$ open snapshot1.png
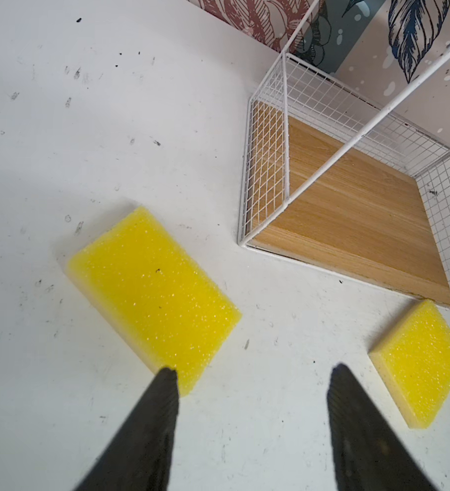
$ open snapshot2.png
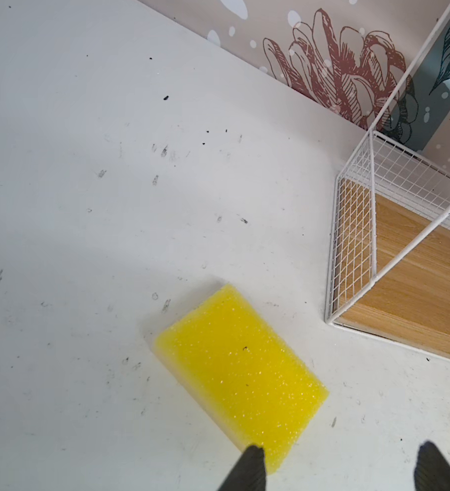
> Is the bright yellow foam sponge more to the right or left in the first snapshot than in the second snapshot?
left
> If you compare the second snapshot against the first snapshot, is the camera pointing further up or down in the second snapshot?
up
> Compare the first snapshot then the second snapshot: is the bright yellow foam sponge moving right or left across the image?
right
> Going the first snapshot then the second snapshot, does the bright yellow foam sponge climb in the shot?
no
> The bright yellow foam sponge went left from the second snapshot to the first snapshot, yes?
yes
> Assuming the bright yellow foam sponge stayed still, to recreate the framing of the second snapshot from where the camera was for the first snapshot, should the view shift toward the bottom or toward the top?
toward the top
